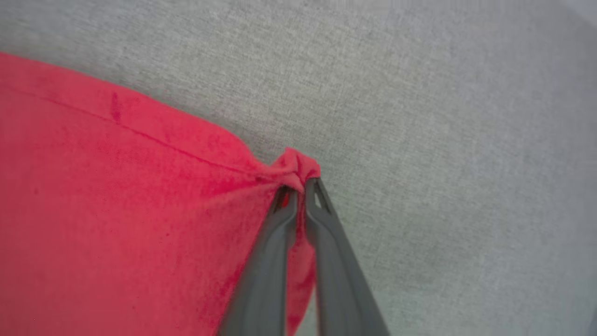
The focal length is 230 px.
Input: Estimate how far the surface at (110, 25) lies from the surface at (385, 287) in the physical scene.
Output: about 208 mm
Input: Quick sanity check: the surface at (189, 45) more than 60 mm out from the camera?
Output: yes
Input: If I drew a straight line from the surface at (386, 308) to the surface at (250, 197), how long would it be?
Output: about 106 mm
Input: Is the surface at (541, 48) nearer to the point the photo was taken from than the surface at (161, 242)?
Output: no
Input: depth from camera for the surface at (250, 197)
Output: about 114 mm
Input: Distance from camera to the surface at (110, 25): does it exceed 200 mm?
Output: no
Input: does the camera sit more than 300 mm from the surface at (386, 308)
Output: no
